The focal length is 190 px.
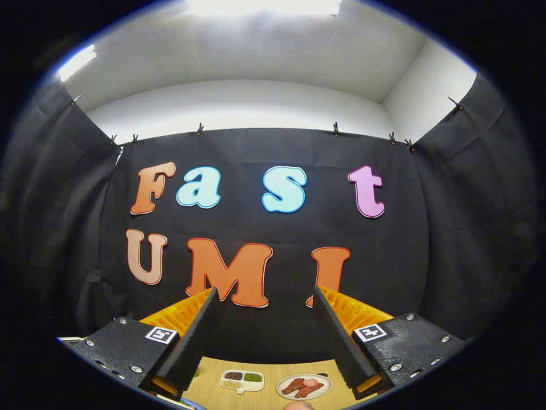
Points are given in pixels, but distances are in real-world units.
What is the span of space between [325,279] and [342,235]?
0.208 m

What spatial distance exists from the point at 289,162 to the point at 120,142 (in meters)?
1.597

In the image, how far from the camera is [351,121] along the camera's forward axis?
168.1 centimetres

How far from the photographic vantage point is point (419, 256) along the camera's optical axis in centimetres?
63.1

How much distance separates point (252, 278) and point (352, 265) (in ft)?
1.305

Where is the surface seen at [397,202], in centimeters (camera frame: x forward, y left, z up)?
(72.1, -57.4, 2.0)

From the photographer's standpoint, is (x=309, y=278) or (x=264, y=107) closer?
(x=309, y=278)

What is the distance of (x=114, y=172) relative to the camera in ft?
3.102

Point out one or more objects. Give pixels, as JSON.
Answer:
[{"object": "wooden desk", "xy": [208, 387]}, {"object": "small white divided dish", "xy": [242, 381]}]

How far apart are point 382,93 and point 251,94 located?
5.331 feet

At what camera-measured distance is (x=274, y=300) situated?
644mm

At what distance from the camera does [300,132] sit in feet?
2.864

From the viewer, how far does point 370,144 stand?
2.740ft

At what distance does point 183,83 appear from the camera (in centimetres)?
166.9

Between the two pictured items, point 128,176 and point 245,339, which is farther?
point 128,176

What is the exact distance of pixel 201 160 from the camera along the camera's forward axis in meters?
0.855

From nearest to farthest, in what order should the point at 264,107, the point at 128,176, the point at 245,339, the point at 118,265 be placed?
the point at 245,339, the point at 118,265, the point at 128,176, the point at 264,107

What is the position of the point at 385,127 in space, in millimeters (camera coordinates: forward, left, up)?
(1695, -1298, 1032)
